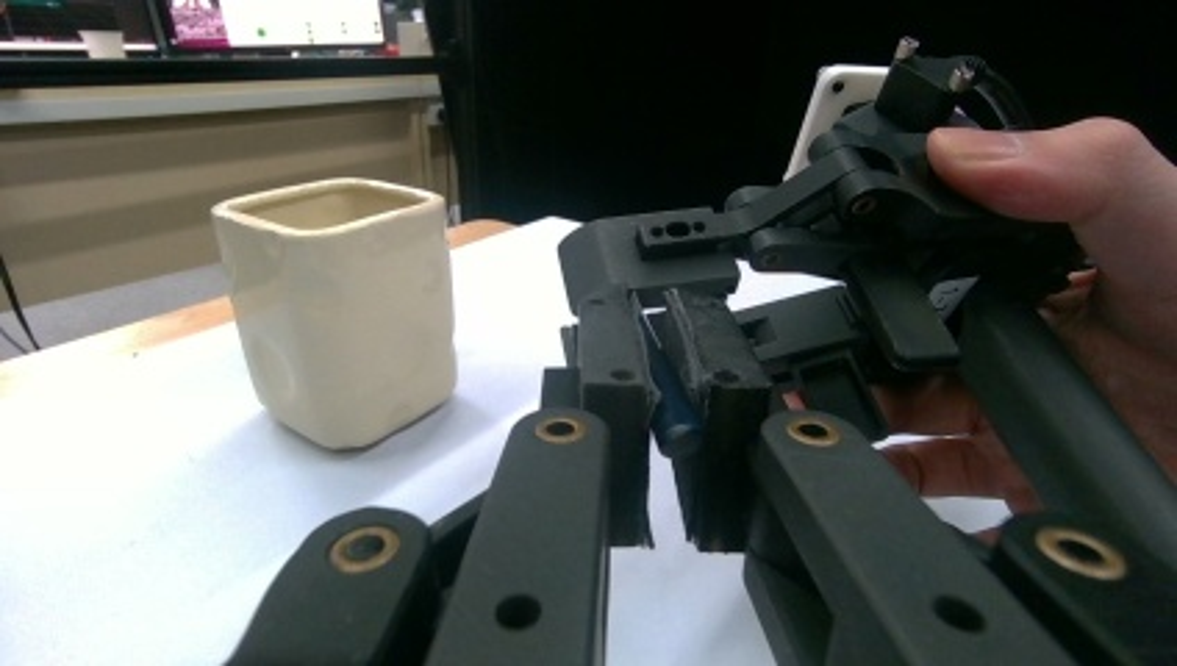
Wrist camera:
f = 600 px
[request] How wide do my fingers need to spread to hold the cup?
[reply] Maybe 9.5 centimeters.
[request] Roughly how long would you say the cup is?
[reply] Around 13.6 centimeters long.
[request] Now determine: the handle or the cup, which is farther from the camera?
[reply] It's the cup.
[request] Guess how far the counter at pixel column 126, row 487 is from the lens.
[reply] Around 25.9 centimeters.
